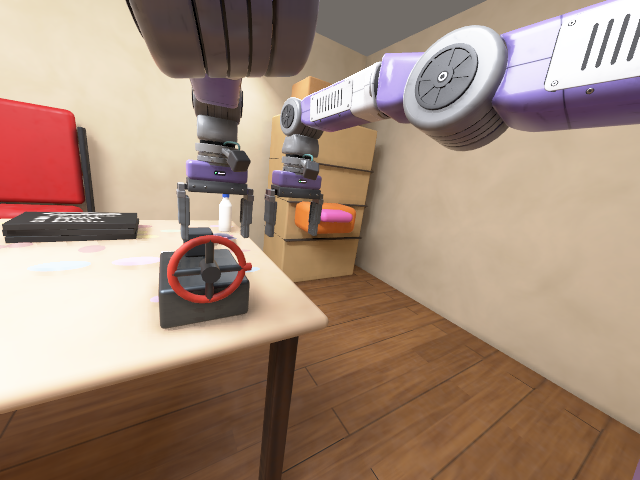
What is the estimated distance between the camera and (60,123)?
1.688 meters

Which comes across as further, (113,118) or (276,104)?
(276,104)

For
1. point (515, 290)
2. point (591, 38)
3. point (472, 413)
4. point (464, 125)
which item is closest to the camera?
point (591, 38)

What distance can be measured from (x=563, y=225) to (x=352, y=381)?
5.159 feet

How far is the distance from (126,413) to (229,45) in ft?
4.829

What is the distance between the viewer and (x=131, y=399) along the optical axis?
1114 mm

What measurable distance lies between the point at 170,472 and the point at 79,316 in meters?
0.763

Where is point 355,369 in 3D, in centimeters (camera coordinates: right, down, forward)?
(21.0, 76.5, 145.8)

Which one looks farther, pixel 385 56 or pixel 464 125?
pixel 385 56

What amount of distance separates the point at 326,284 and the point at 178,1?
247.7cm

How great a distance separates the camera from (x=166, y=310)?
49.2 centimetres

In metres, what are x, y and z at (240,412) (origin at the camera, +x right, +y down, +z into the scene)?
(-0.361, 0.783, 1.120)

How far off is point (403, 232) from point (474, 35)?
241.0 cm

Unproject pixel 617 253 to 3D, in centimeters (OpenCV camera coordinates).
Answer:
(159.6, 7.2, 132.4)

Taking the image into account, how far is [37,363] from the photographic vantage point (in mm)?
394

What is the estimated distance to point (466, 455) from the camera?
1.065 metres

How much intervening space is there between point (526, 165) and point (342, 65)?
216.1cm

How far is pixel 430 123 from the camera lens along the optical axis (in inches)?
9.81

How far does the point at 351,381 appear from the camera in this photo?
1369 mm

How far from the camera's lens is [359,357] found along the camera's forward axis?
5.117 ft

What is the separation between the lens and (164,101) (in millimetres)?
2074

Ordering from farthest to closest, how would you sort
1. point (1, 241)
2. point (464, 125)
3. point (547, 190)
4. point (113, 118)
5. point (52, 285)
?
1. point (113, 118)
2. point (547, 190)
3. point (1, 241)
4. point (52, 285)
5. point (464, 125)

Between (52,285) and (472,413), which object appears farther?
(472,413)
